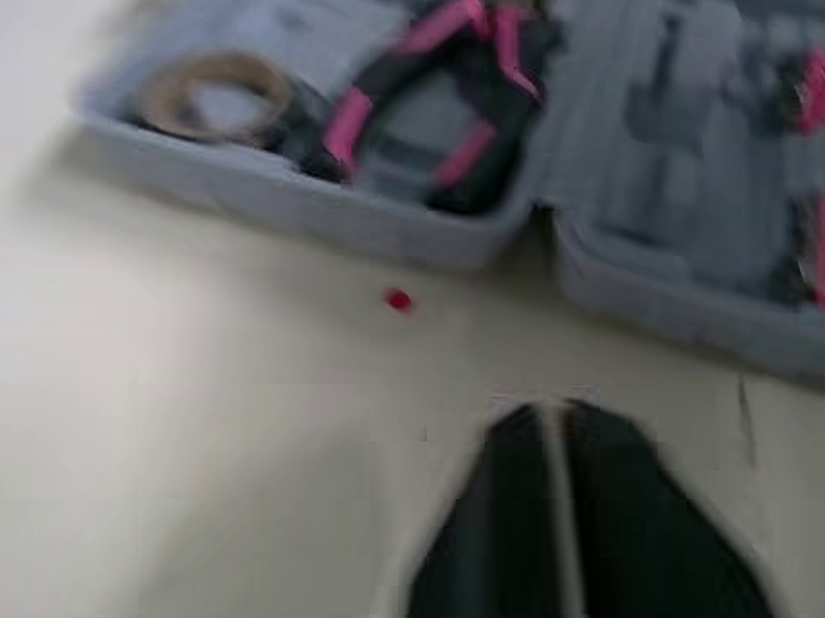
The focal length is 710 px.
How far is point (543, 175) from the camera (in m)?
0.194
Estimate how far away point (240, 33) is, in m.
0.226
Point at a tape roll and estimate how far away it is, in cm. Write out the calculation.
Pixel: (166, 103)
Edge pixels: (142, 90), (291, 103)
Apparent span = √((291 − 142)² + (103 − 90)²) = 150 px
True span ≈ 4.4 cm
Depth = focal length × true span ÷ apparent span = 710 × 4.4 ÷ 150 = 20.8 cm
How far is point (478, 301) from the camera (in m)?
0.180
